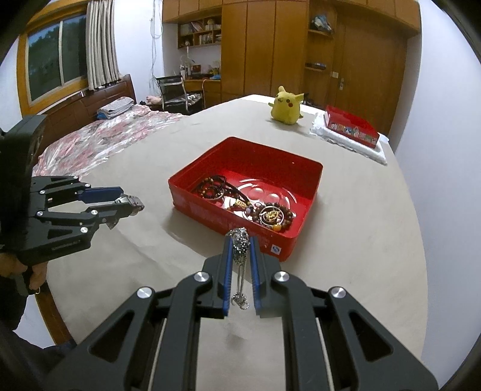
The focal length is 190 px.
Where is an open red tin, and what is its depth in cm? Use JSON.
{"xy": [206, 208], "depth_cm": 29.6}
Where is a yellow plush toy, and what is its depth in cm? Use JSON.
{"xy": [286, 105], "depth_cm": 67.2}
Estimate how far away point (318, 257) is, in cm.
28.8
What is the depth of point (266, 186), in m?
0.423
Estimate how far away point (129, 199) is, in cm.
18.6
